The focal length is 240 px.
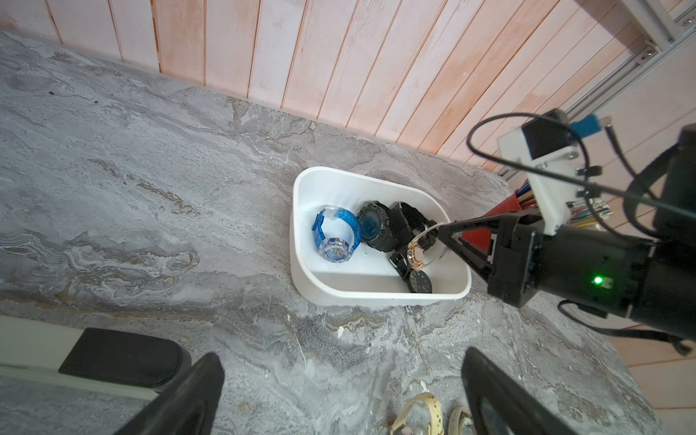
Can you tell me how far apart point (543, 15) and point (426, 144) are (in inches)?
11.06

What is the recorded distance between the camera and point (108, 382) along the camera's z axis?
149mm

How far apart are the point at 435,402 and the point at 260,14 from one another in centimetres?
51.2

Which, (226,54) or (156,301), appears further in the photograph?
(226,54)

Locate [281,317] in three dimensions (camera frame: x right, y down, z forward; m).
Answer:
(-0.065, 0.095, 0.261)

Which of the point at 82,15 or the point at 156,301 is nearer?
the point at 156,301

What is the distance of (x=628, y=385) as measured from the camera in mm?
448

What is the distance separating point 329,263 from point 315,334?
82 millimetres

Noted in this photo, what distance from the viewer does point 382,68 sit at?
45.1 cm

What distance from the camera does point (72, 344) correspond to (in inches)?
6.09

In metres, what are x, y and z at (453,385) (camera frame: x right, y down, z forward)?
(0.139, 0.190, 0.302)

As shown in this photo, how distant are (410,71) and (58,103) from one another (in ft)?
1.693

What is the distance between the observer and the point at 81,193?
246mm

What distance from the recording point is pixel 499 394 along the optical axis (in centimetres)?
7.4

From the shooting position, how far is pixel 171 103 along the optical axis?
1.157 feet

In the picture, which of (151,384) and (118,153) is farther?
(118,153)

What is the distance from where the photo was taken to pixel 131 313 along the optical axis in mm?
213

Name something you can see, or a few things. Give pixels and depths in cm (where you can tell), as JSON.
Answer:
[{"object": "shallow white plastic storage box", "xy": [376, 295]}, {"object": "round rose-gold watch", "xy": [415, 256], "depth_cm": 33.3}]
